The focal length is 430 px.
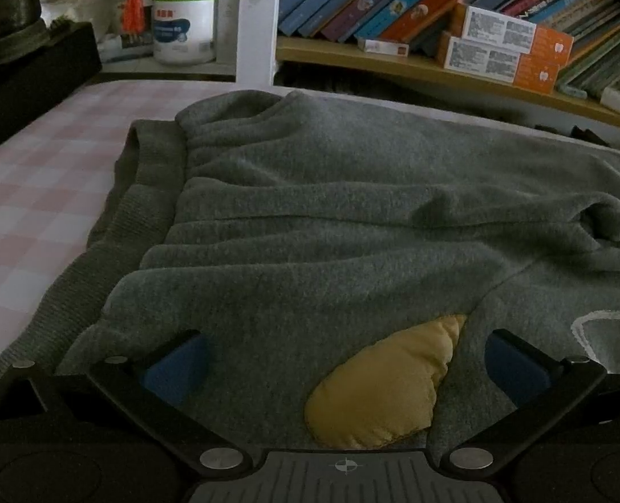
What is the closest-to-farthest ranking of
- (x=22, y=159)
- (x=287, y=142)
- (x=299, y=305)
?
(x=299, y=305) < (x=287, y=142) < (x=22, y=159)

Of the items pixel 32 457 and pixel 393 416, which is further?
pixel 393 416

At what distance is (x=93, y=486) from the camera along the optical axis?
50mm

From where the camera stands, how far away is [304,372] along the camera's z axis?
0.135 meters

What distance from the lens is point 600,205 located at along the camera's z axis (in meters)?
0.196

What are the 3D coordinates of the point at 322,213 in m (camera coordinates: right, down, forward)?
(0.005, -0.016, 0.179)

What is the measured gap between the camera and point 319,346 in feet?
0.462

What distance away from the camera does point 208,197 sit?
0.587 feet

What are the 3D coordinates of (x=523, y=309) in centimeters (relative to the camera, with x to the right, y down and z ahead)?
(9.1, 2.6, 16.4)

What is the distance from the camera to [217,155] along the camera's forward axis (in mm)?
212

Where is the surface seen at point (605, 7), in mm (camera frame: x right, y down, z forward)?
(399, -334, 404)

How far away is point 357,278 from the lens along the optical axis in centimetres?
15.6

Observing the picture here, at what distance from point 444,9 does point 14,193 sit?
48.5cm

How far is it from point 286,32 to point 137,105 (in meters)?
0.215

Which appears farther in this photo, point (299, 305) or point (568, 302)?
point (568, 302)

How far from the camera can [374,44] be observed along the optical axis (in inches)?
17.65

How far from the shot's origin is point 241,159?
0.673 feet

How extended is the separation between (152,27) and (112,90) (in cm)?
12.9

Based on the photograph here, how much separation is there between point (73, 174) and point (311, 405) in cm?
23.9

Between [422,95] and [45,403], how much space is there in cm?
52.2

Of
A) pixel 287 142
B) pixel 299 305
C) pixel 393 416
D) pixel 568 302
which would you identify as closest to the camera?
pixel 393 416

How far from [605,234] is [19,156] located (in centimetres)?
41.9

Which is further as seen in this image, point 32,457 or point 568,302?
point 568,302
